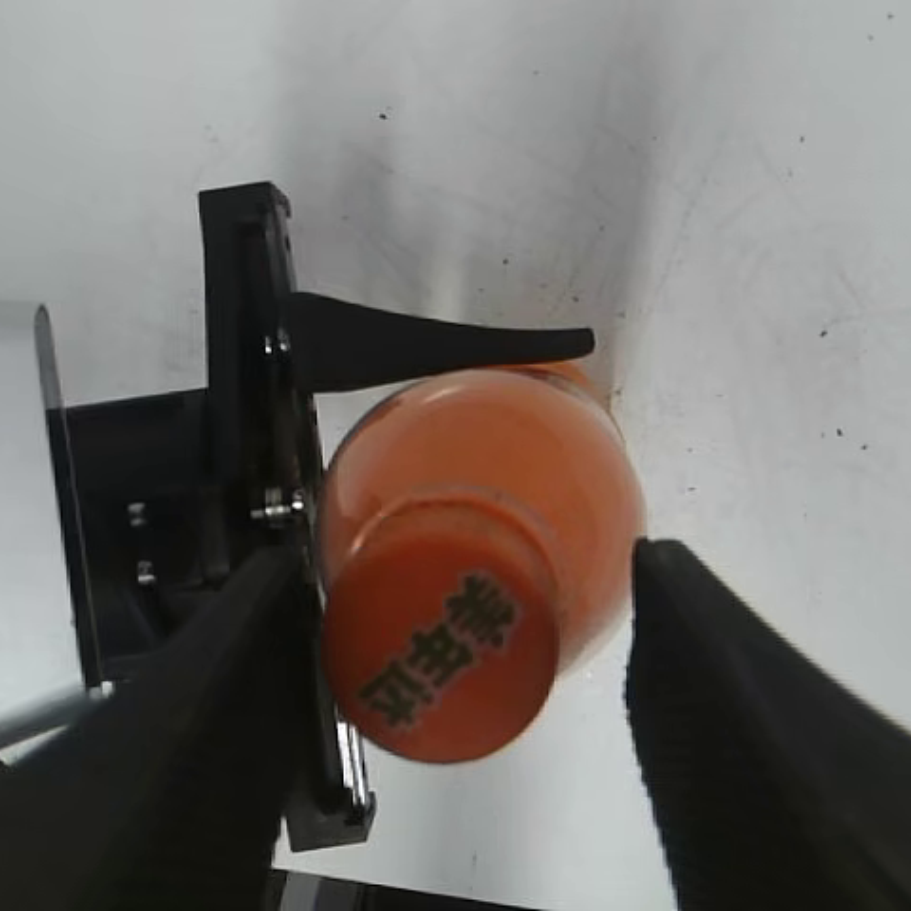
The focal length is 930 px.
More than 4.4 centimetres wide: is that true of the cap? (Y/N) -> N
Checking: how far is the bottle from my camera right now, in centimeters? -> about 11.3 centimetres
